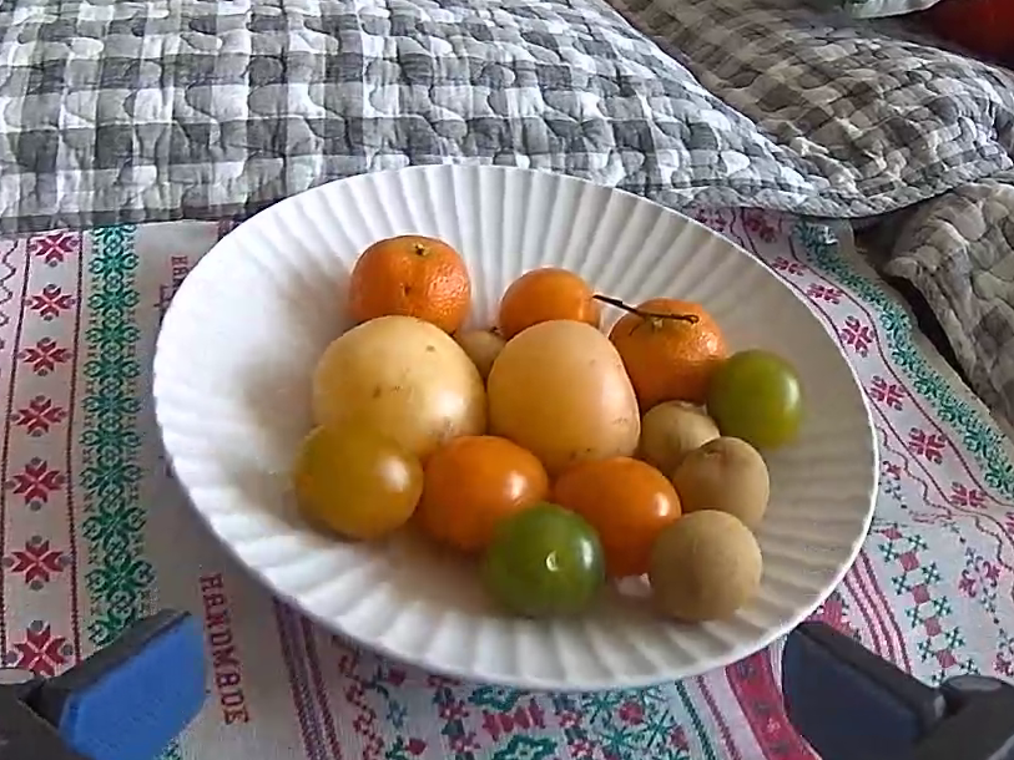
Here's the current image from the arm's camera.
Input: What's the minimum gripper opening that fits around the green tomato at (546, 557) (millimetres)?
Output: 28
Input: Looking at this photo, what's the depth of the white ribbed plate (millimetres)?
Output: 274
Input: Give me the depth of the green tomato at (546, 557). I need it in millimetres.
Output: 207
